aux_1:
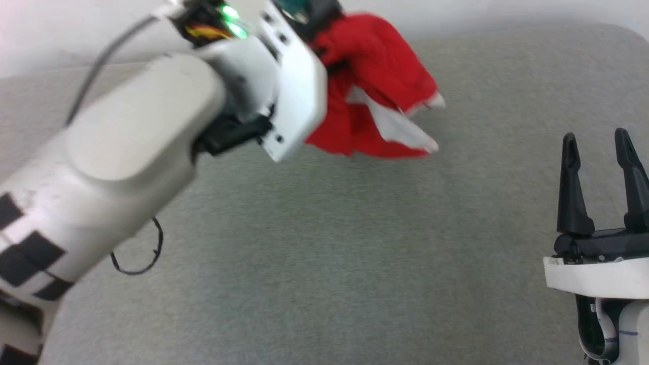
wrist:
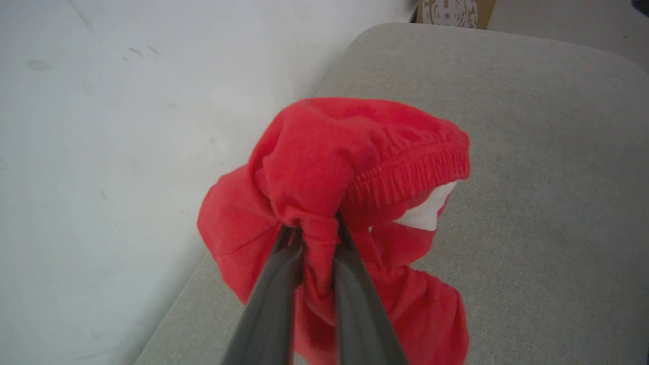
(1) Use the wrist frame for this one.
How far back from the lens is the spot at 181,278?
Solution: I'd say 47.0 centimetres.
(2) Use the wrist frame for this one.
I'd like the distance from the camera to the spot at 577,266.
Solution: Depth: 26.2 centimetres.
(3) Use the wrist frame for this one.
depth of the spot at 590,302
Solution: I'd say 24.6 centimetres.
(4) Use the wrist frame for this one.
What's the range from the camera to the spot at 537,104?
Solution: The spot at 537,104 sits about 36.6 centimetres away.
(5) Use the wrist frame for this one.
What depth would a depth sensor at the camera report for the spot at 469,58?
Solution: Close to 45.3 centimetres.
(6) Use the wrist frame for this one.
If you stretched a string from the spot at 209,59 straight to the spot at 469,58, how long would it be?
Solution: Around 45.4 centimetres, point to point.
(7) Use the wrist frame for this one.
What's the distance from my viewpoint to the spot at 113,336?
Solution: I'd say 39.3 centimetres.
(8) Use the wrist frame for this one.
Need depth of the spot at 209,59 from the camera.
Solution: It's about 34.9 centimetres away.
